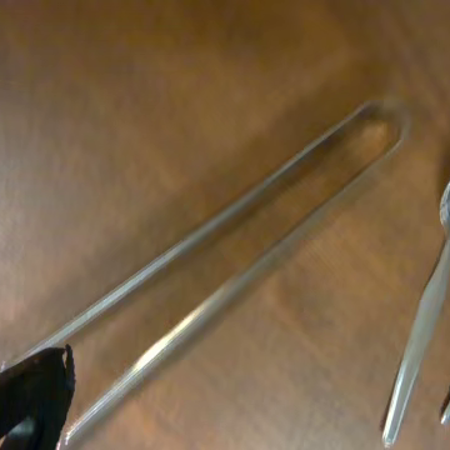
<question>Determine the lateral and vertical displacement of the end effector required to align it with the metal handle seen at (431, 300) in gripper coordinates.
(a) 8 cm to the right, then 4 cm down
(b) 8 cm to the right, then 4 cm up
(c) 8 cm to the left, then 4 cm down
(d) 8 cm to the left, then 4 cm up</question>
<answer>a</answer>
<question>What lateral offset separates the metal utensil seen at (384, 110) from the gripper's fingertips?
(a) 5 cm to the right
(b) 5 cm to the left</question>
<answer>a</answer>
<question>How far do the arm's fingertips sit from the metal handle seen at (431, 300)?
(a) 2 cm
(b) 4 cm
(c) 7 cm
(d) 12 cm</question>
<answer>d</answer>
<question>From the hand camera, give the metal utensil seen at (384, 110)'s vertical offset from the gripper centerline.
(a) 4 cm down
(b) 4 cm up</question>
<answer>b</answer>
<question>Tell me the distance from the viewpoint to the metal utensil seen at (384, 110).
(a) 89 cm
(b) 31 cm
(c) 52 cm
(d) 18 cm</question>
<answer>d</answer>
